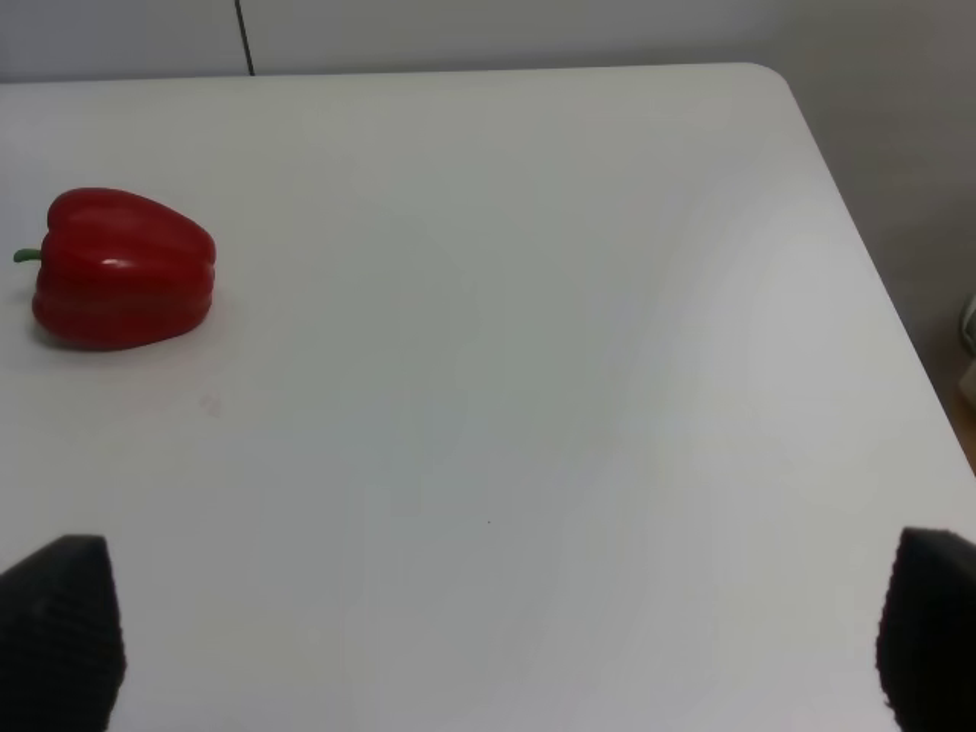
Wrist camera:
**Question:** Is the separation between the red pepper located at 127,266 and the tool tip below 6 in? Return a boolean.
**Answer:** False

